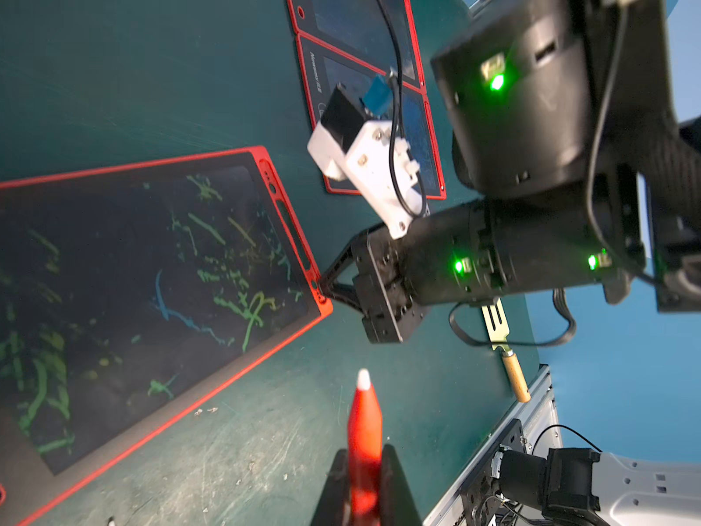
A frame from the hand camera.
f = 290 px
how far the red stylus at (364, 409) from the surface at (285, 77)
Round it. Just about 28 centimetres.
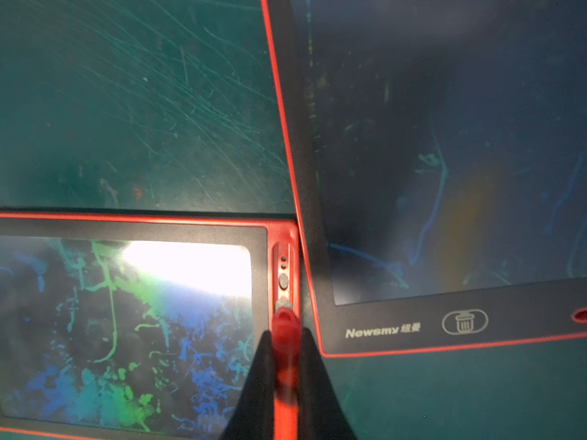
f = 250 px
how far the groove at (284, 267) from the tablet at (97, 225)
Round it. Just about 10 centimetres.
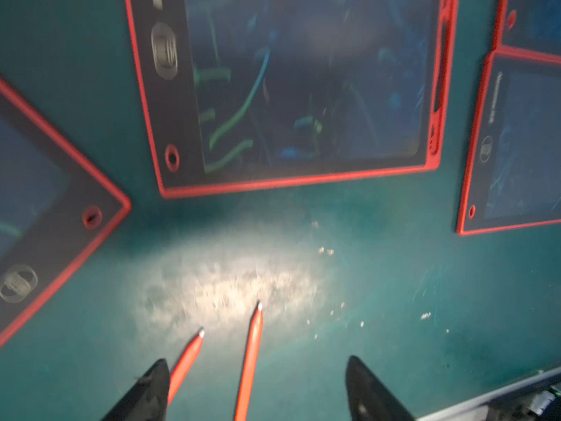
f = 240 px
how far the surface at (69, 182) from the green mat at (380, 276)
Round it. Just about 24 centimetres.
